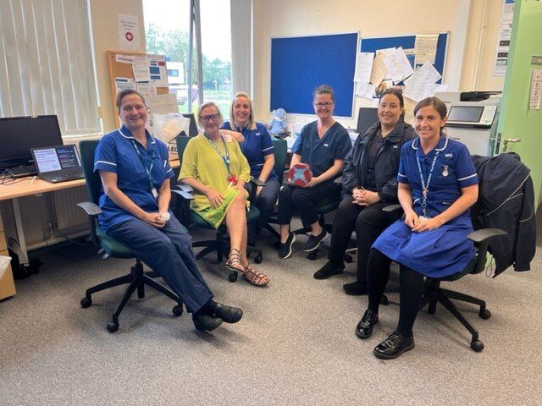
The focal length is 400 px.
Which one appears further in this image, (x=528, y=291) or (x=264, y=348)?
(x=528, y=291)

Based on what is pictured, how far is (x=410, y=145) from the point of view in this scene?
220 cm

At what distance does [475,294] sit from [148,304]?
202cm

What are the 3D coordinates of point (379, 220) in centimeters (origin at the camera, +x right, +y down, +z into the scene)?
(67, 11, 247)

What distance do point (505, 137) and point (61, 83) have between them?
3154mm

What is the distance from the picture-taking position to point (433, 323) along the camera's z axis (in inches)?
87.5

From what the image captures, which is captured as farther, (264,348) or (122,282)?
(122,282)

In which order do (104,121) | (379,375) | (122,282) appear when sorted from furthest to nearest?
(104,121) → (122,282) → (379,375)

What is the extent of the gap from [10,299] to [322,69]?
3484 mm

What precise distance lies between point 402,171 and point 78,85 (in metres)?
2.51

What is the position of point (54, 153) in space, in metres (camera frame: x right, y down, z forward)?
(-1.47, -0.34, 2.73)

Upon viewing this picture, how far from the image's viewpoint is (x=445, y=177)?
2.05 meters

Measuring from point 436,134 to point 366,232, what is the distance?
717 millimetres

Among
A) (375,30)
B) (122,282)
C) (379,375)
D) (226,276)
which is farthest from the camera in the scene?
(375,30)

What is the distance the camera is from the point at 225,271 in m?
2.86

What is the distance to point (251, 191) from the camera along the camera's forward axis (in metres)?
2.88

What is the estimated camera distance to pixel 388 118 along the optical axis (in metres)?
2.52

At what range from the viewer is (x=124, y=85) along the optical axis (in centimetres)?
332

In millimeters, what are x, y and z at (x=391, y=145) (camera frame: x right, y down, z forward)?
(758, -365, 2527)

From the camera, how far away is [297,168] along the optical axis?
9.75ft

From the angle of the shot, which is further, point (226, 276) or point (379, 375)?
point (226, 276)

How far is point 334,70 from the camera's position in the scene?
4.23 meters

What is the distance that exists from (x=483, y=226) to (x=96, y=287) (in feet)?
7.15
